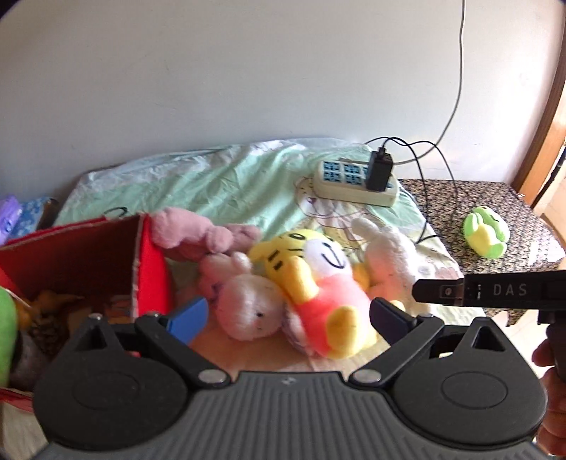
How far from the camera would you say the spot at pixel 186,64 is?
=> about 0.446 m
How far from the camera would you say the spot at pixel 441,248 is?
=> about 0.425 m
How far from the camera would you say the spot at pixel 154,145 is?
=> about 0.557 m
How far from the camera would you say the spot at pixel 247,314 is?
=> about 0.248 m
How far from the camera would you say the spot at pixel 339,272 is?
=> about 0.285 m
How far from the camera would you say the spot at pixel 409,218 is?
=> about 0.476 m
